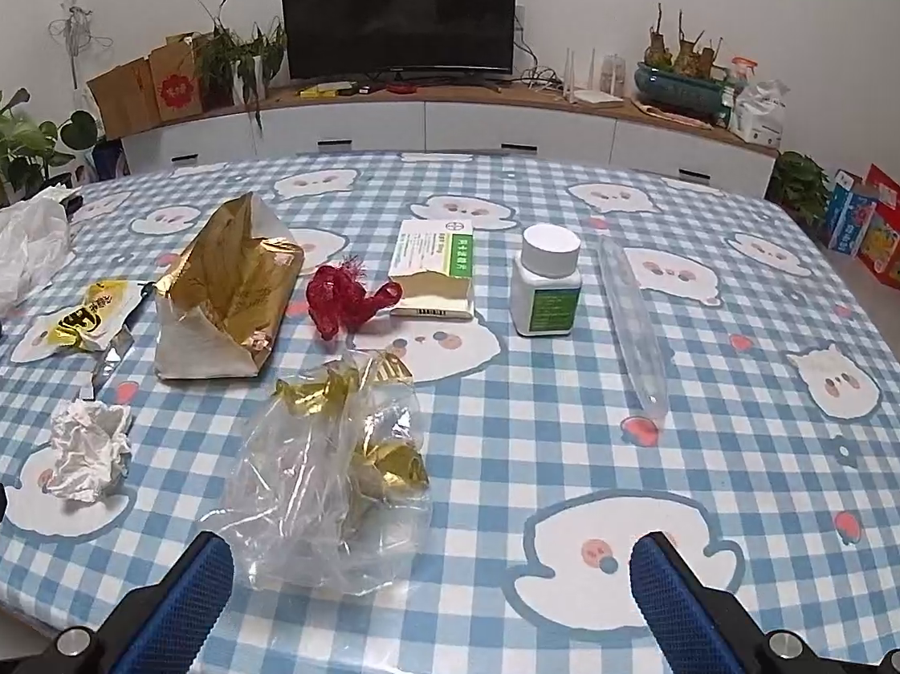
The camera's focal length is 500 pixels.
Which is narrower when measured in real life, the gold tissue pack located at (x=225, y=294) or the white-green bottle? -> The white-green bottle.
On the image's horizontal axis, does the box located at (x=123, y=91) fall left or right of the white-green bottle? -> Left.
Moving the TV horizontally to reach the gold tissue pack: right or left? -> Left.
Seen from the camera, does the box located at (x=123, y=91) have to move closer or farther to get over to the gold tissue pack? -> Closer.
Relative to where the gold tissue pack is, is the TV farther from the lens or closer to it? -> Farther.
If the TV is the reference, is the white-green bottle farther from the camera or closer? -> Closer.
